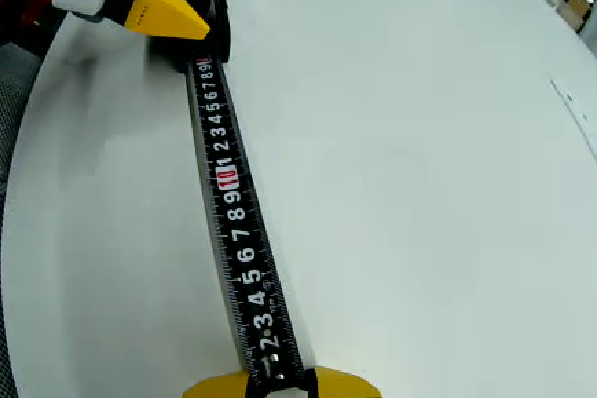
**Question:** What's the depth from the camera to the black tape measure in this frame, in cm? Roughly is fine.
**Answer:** 12

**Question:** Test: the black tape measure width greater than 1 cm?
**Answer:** Yes.

